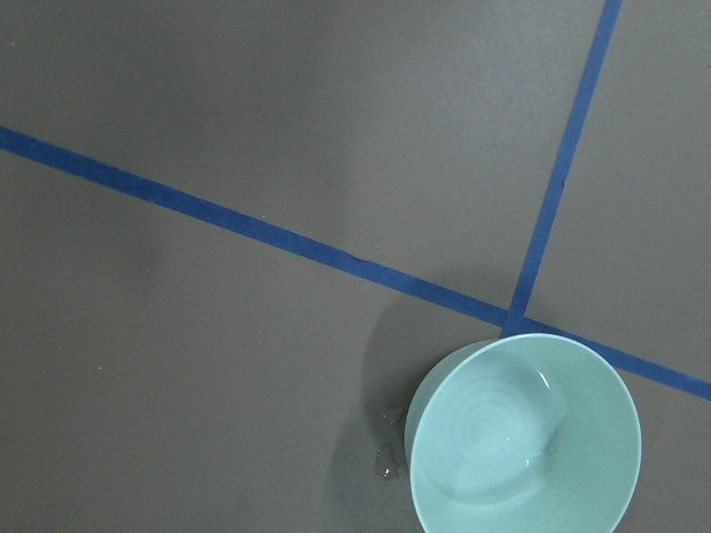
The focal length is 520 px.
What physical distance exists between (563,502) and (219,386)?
7.45 inches

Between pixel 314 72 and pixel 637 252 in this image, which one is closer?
pixel 314 72

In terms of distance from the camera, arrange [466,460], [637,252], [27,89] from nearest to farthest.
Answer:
[27,89] < [466,460] < [637,252]

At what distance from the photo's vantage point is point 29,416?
241mm

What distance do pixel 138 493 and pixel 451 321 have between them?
0.591 ft

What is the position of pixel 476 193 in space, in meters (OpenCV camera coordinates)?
(0.065, -0.041, 0.280)

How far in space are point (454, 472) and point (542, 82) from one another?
21.9cm

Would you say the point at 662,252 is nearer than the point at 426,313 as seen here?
No

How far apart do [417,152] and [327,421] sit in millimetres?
149

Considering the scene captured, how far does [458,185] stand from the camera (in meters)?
0.278

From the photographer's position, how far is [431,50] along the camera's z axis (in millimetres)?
273

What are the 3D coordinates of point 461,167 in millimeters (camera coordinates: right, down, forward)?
(57, -55, 278)

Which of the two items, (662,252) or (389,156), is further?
(662,252)

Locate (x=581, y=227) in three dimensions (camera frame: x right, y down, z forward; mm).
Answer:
(128, -24, 293)

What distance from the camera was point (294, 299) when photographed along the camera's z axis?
26.3 centimetres

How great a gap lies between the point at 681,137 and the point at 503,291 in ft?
0.473

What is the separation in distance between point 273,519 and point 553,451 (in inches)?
6.14

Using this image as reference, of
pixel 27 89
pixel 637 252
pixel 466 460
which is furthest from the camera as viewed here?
pixel 637 252

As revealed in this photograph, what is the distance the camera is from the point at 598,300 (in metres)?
0.296

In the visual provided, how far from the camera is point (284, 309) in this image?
26.2cm

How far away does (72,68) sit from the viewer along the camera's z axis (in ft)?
0.788

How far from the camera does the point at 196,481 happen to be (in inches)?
10.11

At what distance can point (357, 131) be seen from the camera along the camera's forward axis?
26.7cm
